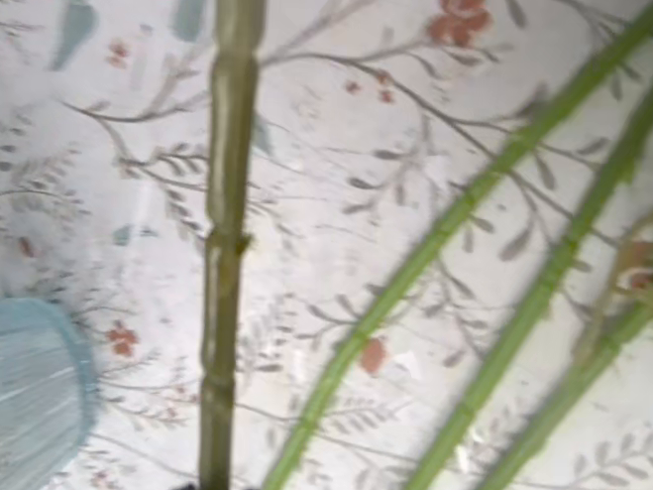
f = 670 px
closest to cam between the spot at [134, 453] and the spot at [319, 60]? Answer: the spot at [319, 60]
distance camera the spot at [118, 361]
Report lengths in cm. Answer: 25.7 centimeters
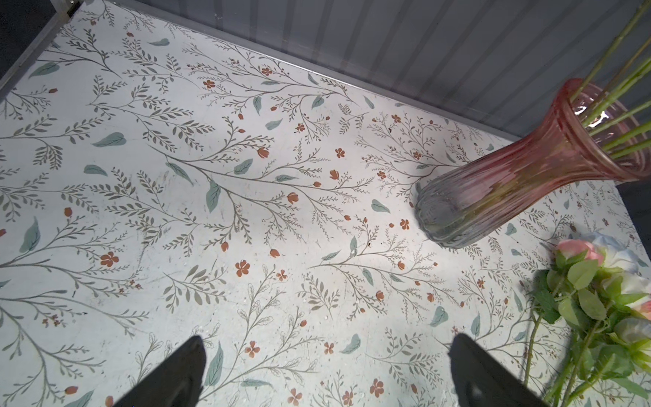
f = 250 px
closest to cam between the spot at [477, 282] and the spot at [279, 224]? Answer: the spot at [279, 224]
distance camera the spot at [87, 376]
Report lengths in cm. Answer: 21.6 centimeters
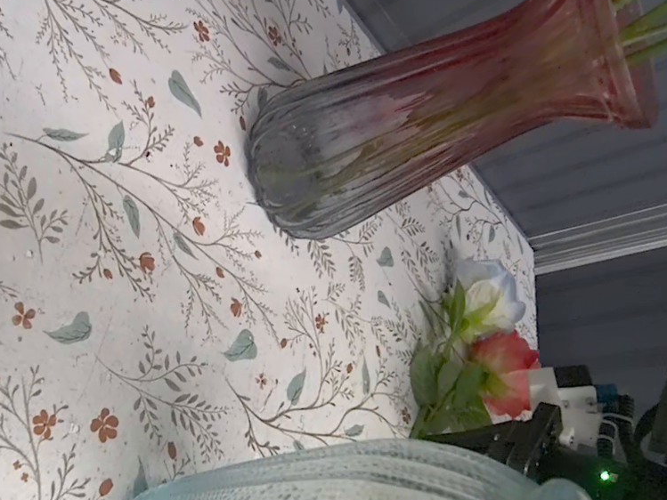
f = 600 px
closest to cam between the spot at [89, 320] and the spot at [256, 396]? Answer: the spot at [89, 320]
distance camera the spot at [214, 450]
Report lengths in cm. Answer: 34.6 centimeters
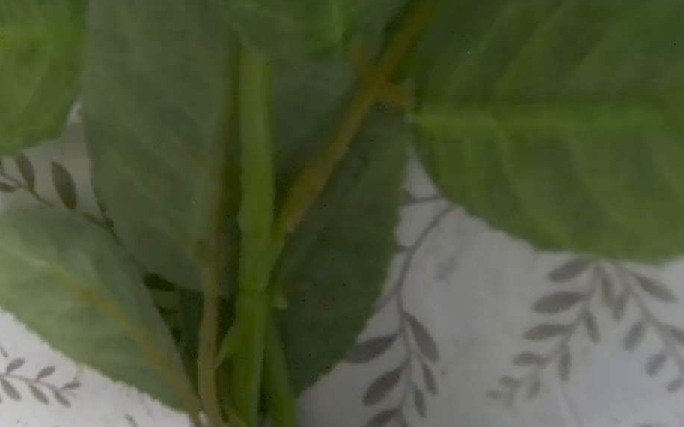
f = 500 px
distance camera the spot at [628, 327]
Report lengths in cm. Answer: 8.5 centimeters
